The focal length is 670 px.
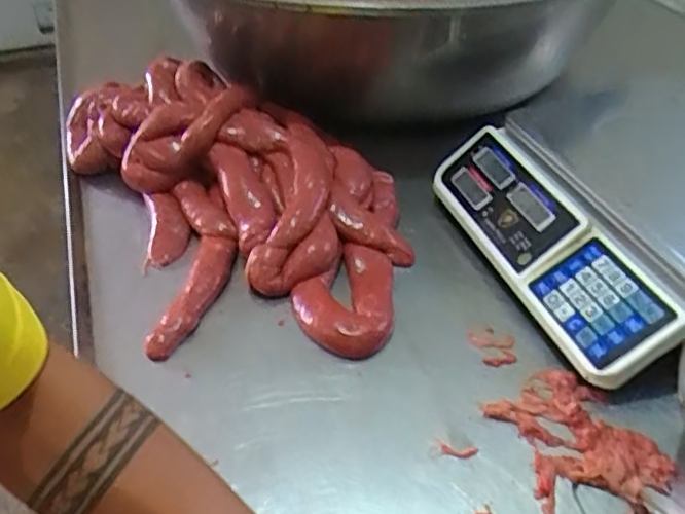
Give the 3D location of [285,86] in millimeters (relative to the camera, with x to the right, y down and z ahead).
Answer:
(-82, -243, 953)

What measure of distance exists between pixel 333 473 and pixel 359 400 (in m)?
0.069

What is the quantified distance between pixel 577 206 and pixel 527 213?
5.1cm

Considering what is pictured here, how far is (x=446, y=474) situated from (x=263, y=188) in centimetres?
36.0

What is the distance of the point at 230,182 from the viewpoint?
28.77 inches

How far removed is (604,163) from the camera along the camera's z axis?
1.039 m

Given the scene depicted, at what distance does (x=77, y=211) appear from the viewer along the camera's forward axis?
0.758 meters

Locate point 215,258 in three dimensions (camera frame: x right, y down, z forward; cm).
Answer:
(-13.2, 0.2, 69.1)

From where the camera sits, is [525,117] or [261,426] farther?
[525,117]

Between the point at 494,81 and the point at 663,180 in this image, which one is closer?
the point at 494,81

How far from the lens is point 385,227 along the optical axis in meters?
0.709

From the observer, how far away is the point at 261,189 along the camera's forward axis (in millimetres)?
721

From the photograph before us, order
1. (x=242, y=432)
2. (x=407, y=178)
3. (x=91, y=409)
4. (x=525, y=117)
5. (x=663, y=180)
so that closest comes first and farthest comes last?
(x=91, y=409) → (x=242, y=432) → (x=525, y=117) → (x=407, y=178) → (x=663, y=180)

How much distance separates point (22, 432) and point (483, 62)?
2.010 ft

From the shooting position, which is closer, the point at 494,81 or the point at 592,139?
the point at 494,81

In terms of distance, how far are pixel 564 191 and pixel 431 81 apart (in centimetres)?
25.0

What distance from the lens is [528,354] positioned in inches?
23.92

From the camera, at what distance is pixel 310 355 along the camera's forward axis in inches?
24.30

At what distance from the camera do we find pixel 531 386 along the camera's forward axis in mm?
586

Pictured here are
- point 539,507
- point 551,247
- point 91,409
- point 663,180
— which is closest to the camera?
point 91,409

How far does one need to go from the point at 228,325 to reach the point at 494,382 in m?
0.258

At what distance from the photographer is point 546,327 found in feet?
2.019

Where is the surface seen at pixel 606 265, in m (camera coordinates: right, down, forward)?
(0.236, 0.008, 0.598)
